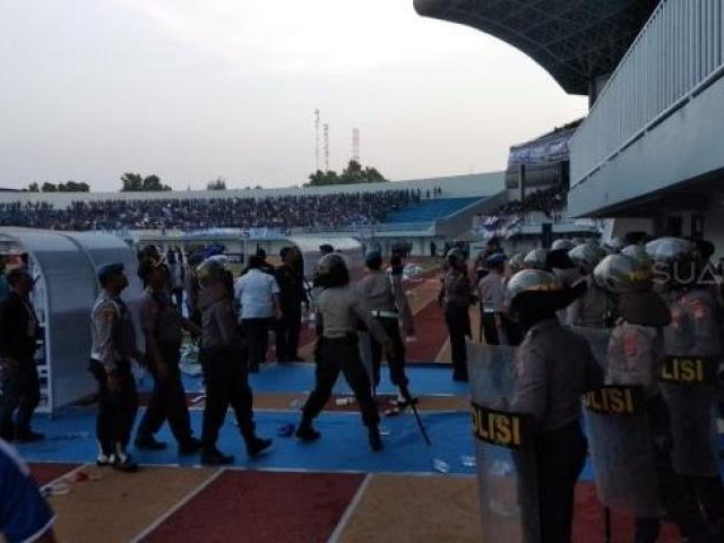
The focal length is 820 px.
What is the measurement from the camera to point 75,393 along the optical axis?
1033 centimetres

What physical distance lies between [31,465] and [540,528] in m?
5.63

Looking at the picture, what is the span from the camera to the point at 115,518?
20.4 feet

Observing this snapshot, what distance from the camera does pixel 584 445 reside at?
4.05m

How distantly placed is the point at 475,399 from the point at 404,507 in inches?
101

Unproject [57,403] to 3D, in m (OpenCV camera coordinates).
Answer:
(-3.69, 1.60, 9.93)

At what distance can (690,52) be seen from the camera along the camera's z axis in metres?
7.91

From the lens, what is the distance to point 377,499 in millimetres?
6523

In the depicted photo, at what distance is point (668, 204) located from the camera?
12673 mm

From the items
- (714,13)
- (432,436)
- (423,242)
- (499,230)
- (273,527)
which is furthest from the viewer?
(423,242)

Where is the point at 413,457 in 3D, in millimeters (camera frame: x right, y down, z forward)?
(487, 1761, 7745)

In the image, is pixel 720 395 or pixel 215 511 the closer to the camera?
pixel 215 511

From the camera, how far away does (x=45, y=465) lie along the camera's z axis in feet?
25.5

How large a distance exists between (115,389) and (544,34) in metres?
37.7

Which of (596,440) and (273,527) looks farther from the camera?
(273,527)

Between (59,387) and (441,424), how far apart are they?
468 cm

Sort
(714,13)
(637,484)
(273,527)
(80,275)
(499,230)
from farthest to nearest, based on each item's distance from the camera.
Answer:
(499,230) → (80,275) → (714,13) → (273,527) → (637,484)

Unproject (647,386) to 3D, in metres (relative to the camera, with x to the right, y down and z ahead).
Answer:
(1.54, 0.62, 4.40)

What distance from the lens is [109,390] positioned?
7488 mm

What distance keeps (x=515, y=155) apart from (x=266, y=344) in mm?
49393

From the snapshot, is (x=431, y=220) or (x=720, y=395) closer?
(x=720, y=395)

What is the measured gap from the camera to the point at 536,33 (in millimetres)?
41050

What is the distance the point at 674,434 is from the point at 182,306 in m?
18.0
